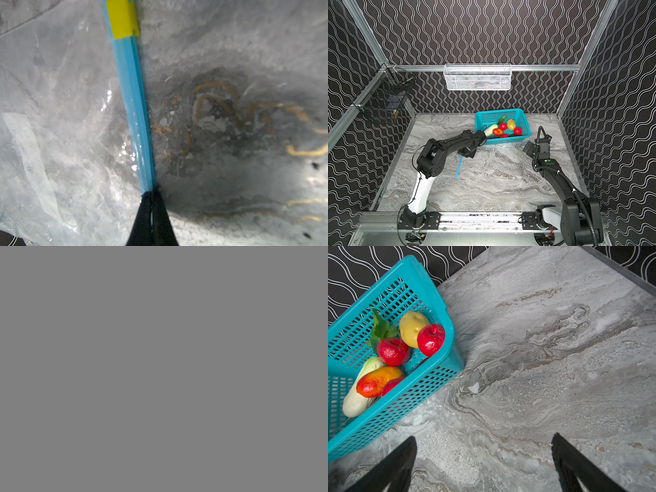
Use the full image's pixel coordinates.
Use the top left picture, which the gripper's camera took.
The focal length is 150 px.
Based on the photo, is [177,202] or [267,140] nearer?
[267,140]

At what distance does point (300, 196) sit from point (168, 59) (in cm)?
7.2

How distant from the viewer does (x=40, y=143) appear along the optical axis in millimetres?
146

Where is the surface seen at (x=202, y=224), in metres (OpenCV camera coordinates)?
(0.021, 0.053, 0.090)

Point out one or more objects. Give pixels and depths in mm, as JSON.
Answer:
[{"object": "yellow slider", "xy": [121, 19], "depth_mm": 62}]

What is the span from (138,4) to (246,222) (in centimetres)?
10.6

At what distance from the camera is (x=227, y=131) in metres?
0.066

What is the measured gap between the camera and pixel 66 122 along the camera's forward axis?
114 millimetres

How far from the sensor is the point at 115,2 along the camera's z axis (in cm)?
6.1

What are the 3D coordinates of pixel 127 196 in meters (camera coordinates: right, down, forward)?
(-0.027, 0.050, 0.112)

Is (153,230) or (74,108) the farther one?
(74,108)

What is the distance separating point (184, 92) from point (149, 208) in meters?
0.057

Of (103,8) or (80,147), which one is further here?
(80,147)

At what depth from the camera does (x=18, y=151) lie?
17.8cm

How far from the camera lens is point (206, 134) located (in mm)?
70

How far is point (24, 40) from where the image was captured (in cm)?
10.3

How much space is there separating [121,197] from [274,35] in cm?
12.3

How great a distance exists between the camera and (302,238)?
0.228 feet
